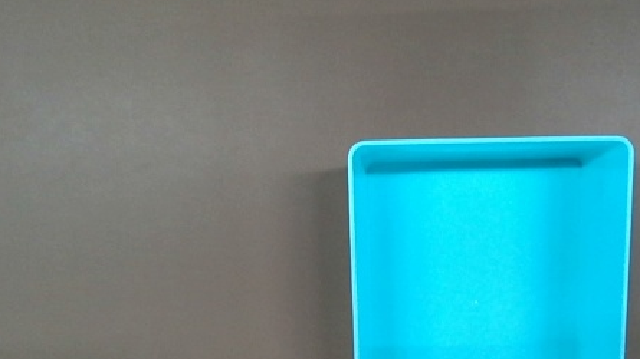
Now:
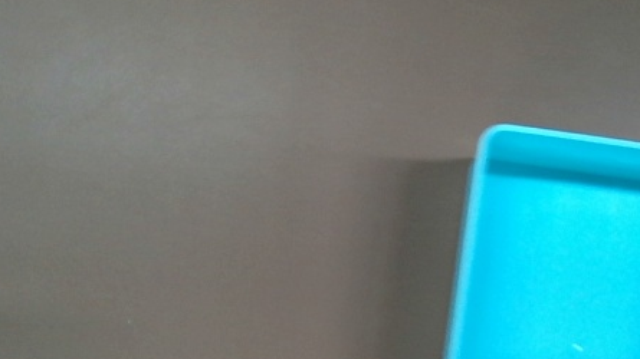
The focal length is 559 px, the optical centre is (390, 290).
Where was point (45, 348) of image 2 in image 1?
out of view
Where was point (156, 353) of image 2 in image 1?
[140, 356]
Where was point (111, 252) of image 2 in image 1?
[93, 289]
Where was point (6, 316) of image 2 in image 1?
[31, 349]
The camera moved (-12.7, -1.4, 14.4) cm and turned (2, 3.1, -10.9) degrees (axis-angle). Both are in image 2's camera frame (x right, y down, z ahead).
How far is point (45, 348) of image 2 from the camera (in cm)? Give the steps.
Match in image 1: out of view, so can't triangulate
Depth ≈ 42.8 cm
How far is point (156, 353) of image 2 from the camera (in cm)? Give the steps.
Match in image 1: (140, 356)
Lens distortion: small
With the camera's turn undone = (140, 356) rotated by (-2, -3.1, 10.9) degrees = (92, 325)
Parallax in x = 92 - 156 = -64 px
Pixels from centre = 92 - 390 = -298 px
Depth = (focal length * move right - pixels from centre * move ahead) / parallax = (559 * (-12.7) - (-298) * 14.4) / (-64) = (-7099.3 - (-4291.2)) / (-64) = -2808.1 / (-64) = 43.9 cm
